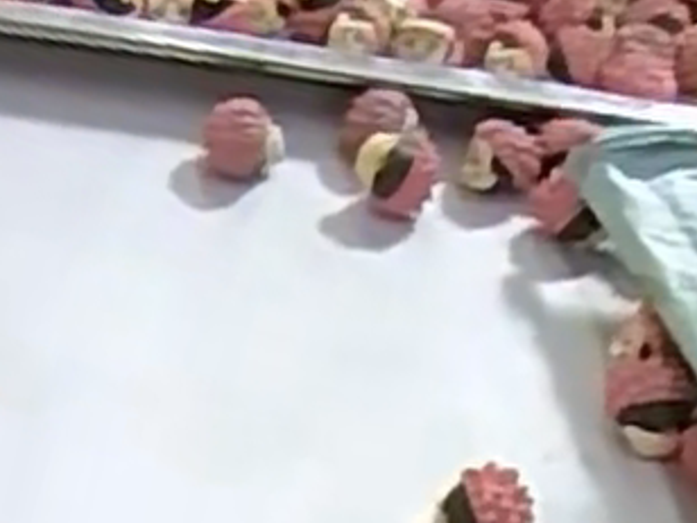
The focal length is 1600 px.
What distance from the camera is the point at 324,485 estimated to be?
0.348 metres

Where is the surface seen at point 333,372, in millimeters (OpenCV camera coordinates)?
(-4, 26, 376)

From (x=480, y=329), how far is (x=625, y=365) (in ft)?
0.116

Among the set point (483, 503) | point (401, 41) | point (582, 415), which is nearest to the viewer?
point (483, 503)

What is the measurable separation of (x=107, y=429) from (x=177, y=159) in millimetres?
97

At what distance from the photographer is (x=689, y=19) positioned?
0.493 meters

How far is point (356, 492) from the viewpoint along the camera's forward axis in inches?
13.64

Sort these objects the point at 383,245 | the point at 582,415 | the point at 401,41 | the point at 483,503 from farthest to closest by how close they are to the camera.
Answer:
the point at 401,41 > the point at 383,245 > the point at 582,415 > the point at 483,503

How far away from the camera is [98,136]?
0.439m

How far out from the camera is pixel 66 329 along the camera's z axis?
39.1 cm

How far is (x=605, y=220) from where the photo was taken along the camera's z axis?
40.3 cm

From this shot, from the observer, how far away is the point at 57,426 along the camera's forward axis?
0.365 m

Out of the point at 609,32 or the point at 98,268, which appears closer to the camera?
the point at 98,268

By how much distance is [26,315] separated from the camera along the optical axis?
1.300 feet

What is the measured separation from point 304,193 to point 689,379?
0.117 m

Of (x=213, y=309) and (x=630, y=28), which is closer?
(x=213, y=309)

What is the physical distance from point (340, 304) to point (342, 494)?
66 mm

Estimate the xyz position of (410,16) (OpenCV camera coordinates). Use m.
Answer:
(0.018, -0.071, 0.467)

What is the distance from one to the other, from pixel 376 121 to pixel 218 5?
0.212 feet

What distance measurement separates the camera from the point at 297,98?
0.449 metres

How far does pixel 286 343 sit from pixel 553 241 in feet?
0.274

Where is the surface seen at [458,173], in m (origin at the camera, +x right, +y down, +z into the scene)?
(0.030, -0.024, 0.435)

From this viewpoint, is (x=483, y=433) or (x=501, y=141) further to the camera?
(x=501, y=141)
